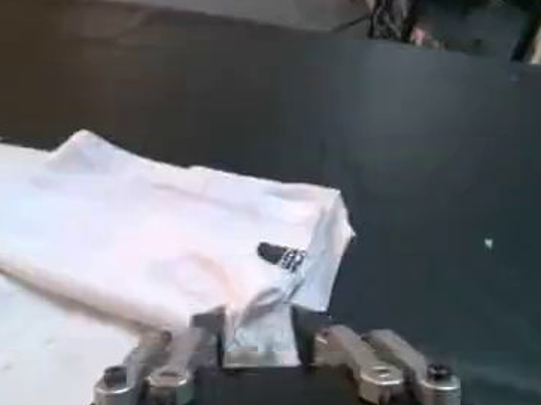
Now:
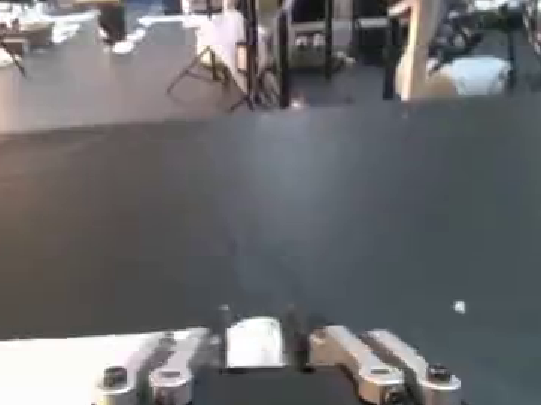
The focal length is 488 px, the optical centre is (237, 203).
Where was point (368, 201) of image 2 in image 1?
[448, 146]
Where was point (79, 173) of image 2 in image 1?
[212, 59]
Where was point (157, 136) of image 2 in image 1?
[282, 41]
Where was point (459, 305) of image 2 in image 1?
[489, 244]
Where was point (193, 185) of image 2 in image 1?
[304, 93]
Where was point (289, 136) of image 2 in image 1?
[405, 71]
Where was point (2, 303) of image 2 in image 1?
[145, 146]
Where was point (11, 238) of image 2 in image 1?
[154, 100]
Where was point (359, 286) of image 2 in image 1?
[415, 208]
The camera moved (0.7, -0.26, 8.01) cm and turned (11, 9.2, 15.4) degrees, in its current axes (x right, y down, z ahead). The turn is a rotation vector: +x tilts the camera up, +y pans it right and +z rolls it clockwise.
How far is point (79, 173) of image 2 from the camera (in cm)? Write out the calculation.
Match in image 1: (212, 59)
Lens distortion: small
Without the rotation = (212, 59) rotated by (-11, -9.2, -15.4) degrees = (110, 175)
Shift in x = 110 - 79 = 31 px
Pixels from centre = 110 - 237 = -127 px
Depth = (focal length × move right - pixels from centre × move ahead) / shift = (488 × 0.7 - (-127) × 8.01) / 31 = (341.6 - (-1017.27)) / 31 = 1358.87 / 31 = 43.8 cm
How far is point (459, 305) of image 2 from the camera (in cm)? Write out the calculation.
Match in image 1: (489, 244)
Lens distortion: small
Without the rotation = (489, 244) rotated by (-11, -9.2, -15.4) degrees = (415, 278)
Shift in x = 415 - 459 = -44 px
Pixels from centre = 415 - 237 = 178 px
Depth = (focal length × move right - pixels from centre × move ahead) / shift = (488 × 0.7 - 178 × 8.01) / (-44) = (341.6 - 1425.78) / (-44) = -1084.18 / (-44) = 24.6 cm
